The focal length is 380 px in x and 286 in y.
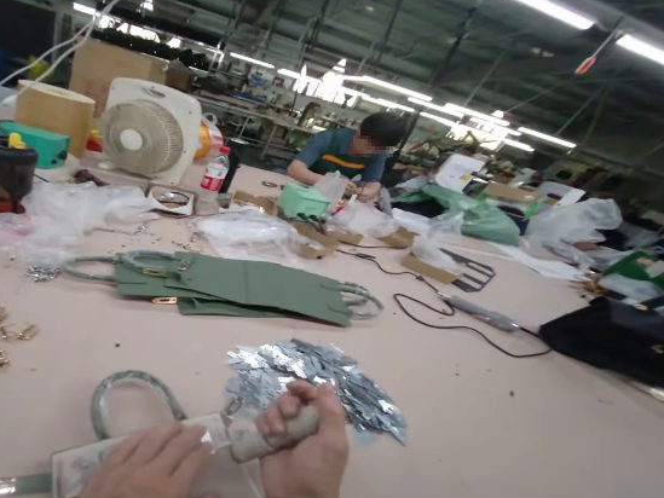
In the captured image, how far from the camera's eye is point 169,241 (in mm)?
812

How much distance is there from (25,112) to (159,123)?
15.86 inches

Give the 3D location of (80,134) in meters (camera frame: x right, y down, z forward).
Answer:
(-0.785, -0.487, 1.045)

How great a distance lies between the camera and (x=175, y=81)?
4151 mm

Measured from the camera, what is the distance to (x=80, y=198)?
696 mm

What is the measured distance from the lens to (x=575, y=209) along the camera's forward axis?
250.5cm

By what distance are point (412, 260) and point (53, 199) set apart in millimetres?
1024

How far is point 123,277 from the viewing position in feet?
1.933

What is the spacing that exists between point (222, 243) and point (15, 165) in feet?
1.518

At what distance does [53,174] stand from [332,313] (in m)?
0.875

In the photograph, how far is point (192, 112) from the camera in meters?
0.990

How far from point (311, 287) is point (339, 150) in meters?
1.514

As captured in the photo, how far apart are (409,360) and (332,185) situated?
0.779 m

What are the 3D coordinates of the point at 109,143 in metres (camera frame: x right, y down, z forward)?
(-0.672, -0.434, 1.032)

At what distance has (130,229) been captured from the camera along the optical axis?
0.785m

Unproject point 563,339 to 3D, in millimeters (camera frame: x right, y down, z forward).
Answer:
(590, 321, 1182)

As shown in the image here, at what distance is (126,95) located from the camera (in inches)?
38.07

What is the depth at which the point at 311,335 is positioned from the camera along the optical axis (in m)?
0.693
